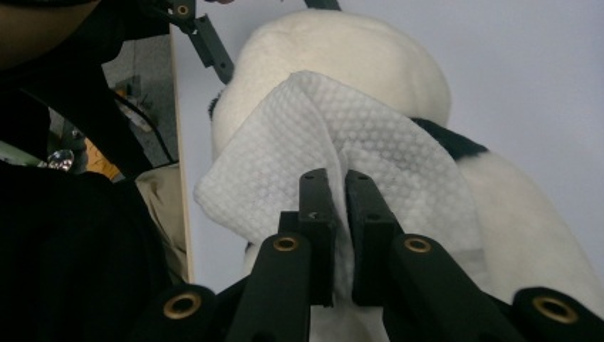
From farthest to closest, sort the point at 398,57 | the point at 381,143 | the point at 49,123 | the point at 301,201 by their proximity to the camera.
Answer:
the point at 49,123, the point at 398,57, the point at 381,143, the point at 301,201

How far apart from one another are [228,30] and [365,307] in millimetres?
372

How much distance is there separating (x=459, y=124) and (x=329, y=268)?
0.23m

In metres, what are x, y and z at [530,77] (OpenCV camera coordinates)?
(0.198, -0.081, 0.266)

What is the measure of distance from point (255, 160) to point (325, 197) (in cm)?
5.2

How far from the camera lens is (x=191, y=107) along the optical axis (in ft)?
1.06

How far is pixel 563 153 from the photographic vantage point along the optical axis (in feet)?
0.75

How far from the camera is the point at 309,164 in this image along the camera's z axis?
11.7 centimetres

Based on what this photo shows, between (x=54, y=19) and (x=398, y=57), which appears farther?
(x=54, y=19)

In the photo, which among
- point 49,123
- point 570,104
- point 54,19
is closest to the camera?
point 570,104

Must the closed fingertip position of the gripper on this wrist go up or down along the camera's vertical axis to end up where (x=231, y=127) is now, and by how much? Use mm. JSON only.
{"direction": "up", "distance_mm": 28}

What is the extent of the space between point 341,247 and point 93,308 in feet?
0.99

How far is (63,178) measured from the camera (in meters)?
0.37

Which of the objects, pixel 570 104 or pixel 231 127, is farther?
pixel 570 104

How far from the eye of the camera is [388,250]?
74mm

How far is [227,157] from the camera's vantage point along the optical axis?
13.9 centimetres

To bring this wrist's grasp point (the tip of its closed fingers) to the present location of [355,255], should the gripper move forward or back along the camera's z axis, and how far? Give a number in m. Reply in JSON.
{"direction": "back", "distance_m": 0.033}

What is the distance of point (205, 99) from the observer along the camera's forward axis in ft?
1.07

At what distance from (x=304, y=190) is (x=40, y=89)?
456mm

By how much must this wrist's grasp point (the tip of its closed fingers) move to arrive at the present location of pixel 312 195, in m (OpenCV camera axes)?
(-0.006, 0.001, -0.025)

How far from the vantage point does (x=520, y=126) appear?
0.809ft

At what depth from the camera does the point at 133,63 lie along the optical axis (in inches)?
58.12

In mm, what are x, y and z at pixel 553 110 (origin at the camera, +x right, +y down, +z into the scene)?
(203, -49, 248)

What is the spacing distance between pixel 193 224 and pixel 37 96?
325 millimetres

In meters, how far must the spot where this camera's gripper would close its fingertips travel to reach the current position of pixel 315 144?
0.02

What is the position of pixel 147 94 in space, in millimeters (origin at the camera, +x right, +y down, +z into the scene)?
(-680, -335, 1358)
